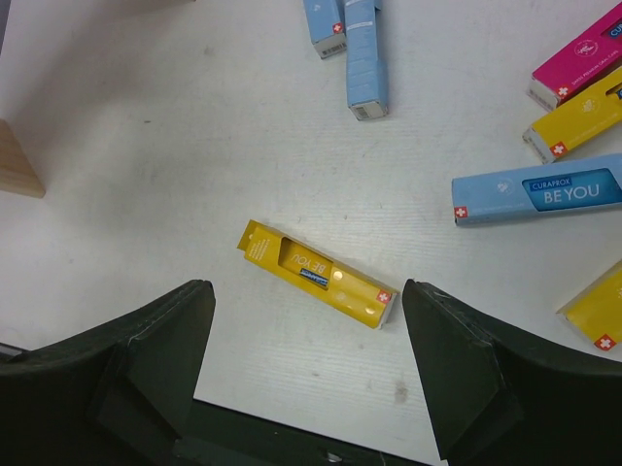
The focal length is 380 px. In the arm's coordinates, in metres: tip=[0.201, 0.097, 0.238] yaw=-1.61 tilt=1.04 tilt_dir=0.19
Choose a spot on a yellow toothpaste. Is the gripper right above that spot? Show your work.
Yellow toothpaste: at (363, 298)
Where the gripper would land: (396, 282)
Offset right in the picture ≈ -0.024 m
Offset up in the picture ≈ -0.015 m
Picture right, in the arm's axes = (cos(yaw), sin(yaw)) = (cos(-1.61), sin(-1.61)) = (-0.039, -0.999)
Picture up, in the arm's axes = (-sin(yaw), cos(yaw)) = (0.999, -0.039)
Move = offset right × picture right + offset up × picture up = -0.024 × (-0.039, -0.999) + (-0.015) × (0.999, -0.039) = (-0.014, 0.025) m
Target = tip + move = (0.201, 0.097) + (-0.014, 0.025) = (0.187, 0.122) m
Distance to move = √((-0.014)² + 0.025²) = 0.029 m
Lined up (within 0.02 m)? 0.029 ≥ 0.02, so no
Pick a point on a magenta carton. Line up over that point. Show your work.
Magenta carton: at (586, 60)
Where the gripper would land: (396, 282)
Offset right in the picture ≈ 0.164 m
Offset up in the picture ≈ 0.180 m
Picture right, in the arm's axes = (cos(yaw), sin(yaw)) = (cos(-1.61), sin(-1.61)) = (-0.039, -0.999)
Picture up, in the arm's axes = (-sin(yaw), cos(yaw)) = (0.999, -0.039)
Move = offset right × picture right + offset up × picture up = 0.164 × (-0.039, -0.999) + 0.180 × (0.999, -0.039) = (0.173, -0.171) m
Target = tip + move = (0.201, 0.097) + (0.173, -0.171) = (0.374, -0.074) m
Distance to move = √(0.173² + (-0.171)²) = 0.243 m
Already lined up (within 0.02 m)? 0.243 ≥ 0.02, so no
